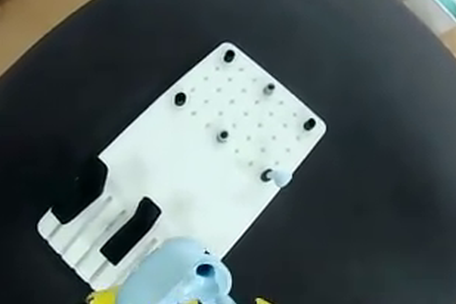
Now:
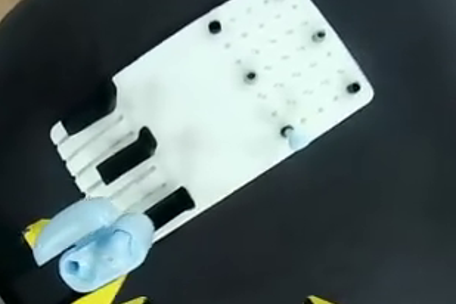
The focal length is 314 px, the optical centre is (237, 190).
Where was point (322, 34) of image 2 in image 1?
[271, 87]
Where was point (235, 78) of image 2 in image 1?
[209, 140]
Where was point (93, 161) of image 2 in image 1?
[92, 247]
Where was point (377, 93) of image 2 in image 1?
[328, 125]
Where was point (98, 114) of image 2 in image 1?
[87, 198]
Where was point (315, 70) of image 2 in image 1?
[273, 118]
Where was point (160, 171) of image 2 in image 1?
[162, 242]
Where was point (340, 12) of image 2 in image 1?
[280, 65]
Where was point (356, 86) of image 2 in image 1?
[311, 123]
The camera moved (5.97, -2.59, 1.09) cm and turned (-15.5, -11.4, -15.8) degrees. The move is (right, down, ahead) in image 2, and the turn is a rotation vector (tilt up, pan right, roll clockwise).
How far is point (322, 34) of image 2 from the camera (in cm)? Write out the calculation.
Same point in image 1: (271, 87)
Lens distortion: too large to triangulate
Depth by eye ≈ 26.8 cm
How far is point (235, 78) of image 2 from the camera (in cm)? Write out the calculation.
Same point in image 1: (209, 140)
Lens distortion: too large to triangulate
Depth by eye ≈ 27.7 cm
